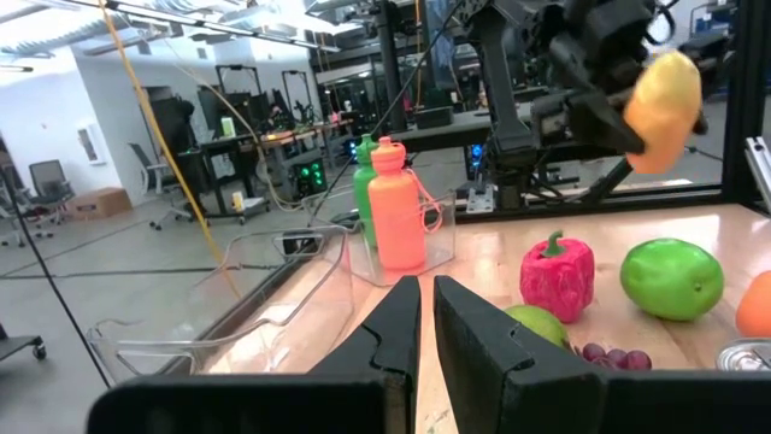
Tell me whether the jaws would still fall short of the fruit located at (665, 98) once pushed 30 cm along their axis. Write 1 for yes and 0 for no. 0
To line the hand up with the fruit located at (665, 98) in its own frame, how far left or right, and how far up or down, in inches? Move the gripper 8.7 in right and 1.6 in up.
